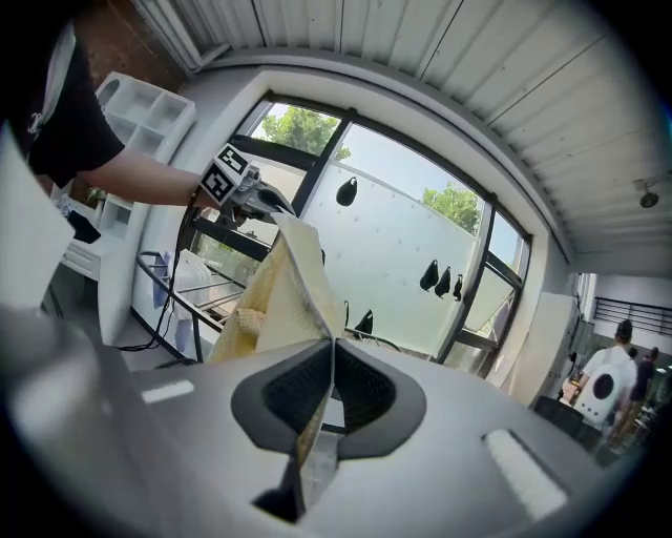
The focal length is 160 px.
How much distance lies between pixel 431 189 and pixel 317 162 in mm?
1031

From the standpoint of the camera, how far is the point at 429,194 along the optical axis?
1260 millimetres

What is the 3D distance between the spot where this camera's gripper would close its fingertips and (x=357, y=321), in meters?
1.238

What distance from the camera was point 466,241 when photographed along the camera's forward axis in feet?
4.162

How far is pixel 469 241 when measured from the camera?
127.0cm

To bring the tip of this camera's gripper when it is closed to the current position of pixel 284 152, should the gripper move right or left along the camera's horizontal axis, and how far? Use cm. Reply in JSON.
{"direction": "left", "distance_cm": 42.0}

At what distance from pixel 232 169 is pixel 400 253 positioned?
125.7 cm

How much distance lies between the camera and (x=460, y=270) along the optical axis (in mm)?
1271

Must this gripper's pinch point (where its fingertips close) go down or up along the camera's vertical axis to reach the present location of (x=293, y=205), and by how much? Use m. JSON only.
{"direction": "up", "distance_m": 0.477}

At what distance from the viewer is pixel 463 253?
1.269 m

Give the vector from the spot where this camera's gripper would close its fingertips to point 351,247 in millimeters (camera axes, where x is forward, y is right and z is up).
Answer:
(1133, 127, 173)

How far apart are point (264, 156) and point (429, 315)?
2049mm

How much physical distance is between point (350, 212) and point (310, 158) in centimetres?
54.9

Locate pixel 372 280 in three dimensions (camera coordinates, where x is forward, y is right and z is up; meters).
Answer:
(1.251, 0.290, -0.139)

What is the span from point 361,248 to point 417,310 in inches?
28.89

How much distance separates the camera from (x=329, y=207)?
1226 millimetres

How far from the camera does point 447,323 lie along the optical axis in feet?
4.182

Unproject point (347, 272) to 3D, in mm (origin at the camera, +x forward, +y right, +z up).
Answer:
(1243, 87, -78)

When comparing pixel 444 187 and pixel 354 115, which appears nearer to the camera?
pixel 354 115

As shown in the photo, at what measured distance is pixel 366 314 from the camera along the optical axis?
4.108 ft

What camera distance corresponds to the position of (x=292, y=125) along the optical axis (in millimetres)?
1219

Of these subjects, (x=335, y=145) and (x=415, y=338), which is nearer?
(x=335, y=145)

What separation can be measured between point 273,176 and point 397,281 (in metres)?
1.393

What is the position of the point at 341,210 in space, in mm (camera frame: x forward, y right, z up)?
(1229, 46, 414)

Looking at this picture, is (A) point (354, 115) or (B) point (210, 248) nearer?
(A) point (354, 115)
